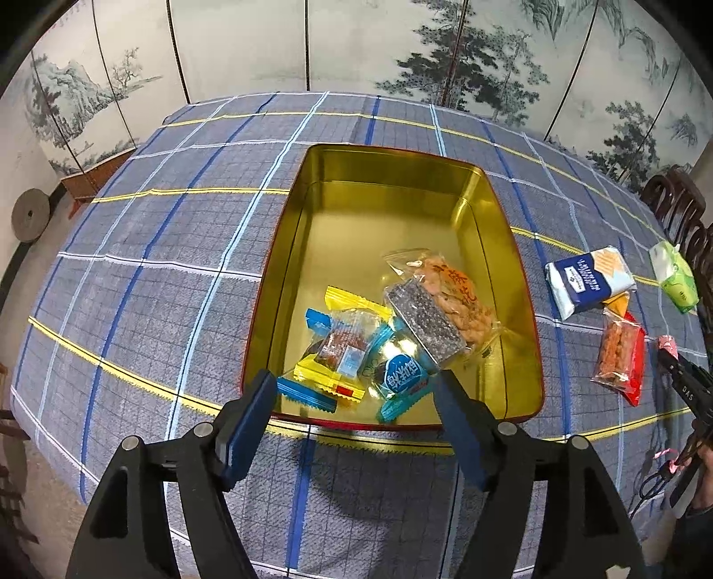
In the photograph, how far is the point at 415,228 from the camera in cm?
25.0

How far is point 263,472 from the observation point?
145 millimetres

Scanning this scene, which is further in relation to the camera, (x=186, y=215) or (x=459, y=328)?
(x=186, y=215)

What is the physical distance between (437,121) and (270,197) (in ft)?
1.073

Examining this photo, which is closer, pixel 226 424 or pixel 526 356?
pixel 226 424

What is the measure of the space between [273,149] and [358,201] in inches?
6.07

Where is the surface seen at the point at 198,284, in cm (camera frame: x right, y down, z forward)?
(-13.6, -1.6, 21.0)

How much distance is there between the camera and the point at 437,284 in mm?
184

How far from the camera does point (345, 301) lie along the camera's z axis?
0.540 ft

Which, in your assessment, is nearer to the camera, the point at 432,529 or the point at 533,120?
the point at 432,529

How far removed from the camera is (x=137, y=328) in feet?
0.604

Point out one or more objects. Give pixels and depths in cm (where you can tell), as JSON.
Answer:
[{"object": "bench", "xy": [156, 267], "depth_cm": 21.5}, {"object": "cracker pack", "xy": [588, 280], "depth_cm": 20.3}, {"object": "gold tin", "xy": [311, 214], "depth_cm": 25.0}, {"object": "nut pack", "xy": [616, 356]}]

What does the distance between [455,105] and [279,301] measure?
3.211 feet

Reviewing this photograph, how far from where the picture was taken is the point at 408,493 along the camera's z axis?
0.145 meters

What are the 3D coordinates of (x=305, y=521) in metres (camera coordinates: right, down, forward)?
(-0.032, 0.140, 0.133)

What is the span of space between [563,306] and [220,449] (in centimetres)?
28.0

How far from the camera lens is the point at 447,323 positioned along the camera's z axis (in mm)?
164

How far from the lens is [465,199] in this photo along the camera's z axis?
267mm
